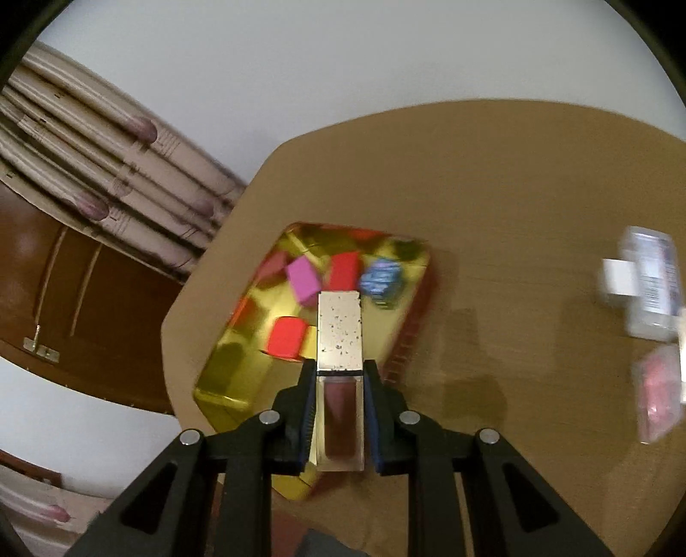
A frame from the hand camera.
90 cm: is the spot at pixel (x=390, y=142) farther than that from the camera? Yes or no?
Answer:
no
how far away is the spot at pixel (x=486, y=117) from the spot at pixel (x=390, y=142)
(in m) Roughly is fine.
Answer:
0.15 m
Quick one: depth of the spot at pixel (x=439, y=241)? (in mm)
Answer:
234 mm
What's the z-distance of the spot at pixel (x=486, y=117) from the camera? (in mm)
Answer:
257 mm
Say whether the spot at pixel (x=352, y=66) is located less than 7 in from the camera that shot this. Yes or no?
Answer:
no
